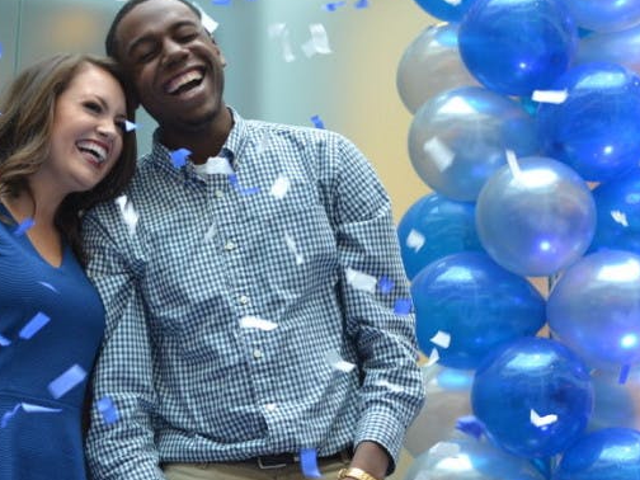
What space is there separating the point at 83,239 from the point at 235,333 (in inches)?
10.8

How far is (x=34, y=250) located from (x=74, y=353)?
157 millimetres

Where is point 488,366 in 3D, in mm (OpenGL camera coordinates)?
(307, -230, -3048)

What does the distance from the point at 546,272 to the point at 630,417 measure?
316 millimetres

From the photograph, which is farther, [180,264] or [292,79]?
[292,79]

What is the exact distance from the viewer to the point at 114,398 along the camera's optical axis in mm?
2285

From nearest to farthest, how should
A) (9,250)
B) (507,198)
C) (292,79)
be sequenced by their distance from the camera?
(9,250) < (507,198) < (292,79)

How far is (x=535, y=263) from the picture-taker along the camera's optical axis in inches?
117

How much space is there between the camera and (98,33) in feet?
12.7

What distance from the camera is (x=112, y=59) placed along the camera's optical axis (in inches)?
98.2

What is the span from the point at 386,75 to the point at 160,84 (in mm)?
1907

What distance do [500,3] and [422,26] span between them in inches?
52.3

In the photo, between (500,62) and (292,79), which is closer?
(500,62)

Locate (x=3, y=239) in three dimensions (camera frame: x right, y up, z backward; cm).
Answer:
(-43, 0, -224)

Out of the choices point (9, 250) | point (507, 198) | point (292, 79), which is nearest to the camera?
point (9, 250)

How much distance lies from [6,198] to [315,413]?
1.73ft

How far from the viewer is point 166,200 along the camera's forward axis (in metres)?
2.46

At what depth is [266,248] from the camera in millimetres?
2388

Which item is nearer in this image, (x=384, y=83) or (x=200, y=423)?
(x=200, y=423)

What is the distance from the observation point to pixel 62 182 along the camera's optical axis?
2350 mm

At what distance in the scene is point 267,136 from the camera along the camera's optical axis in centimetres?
252

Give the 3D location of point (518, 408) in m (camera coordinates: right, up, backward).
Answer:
(0.34, -0.29, -2.90)

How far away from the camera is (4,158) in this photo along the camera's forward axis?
7.81 feet
